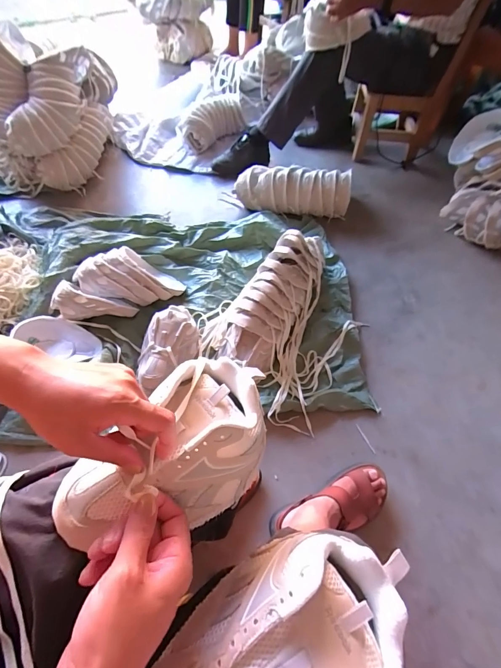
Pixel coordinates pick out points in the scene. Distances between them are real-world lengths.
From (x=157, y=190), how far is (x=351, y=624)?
144.5cm

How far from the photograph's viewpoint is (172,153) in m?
1.447

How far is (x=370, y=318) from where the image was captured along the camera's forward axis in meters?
1.040

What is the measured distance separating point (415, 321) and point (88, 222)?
1114mm

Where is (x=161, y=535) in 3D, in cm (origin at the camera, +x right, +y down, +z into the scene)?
(-7.5, 17.1, 28.7)

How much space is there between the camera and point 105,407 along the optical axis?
0.281m

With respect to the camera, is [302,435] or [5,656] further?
[302,435]

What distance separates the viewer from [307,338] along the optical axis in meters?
0.954

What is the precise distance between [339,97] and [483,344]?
0.993 meters

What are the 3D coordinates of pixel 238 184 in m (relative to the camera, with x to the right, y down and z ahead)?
(-0.042, -0.541, 1.220)

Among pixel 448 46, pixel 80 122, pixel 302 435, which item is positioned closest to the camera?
pixel 302 435

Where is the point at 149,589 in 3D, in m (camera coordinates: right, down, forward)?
(-0.071, 0.180, 0.237)

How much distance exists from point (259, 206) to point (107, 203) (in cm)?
59.5

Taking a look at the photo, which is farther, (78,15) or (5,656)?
(78,15)

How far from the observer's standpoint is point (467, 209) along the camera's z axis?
1.086m

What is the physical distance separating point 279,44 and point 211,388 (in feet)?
5.644

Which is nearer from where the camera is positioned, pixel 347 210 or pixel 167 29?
pixel 347 210

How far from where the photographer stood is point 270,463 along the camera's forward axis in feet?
2.631

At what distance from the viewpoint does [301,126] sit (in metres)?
1.433

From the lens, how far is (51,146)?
113.3 cm

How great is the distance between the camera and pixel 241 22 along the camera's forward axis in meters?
1.552

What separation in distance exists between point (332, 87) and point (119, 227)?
0.879 metres

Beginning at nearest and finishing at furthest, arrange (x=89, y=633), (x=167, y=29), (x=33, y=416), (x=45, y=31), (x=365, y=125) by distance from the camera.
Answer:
(x=89, y=633) → (x=33, y=416) → (x=365, y=125) → (x=167, y=29) → (x=45, y=31)
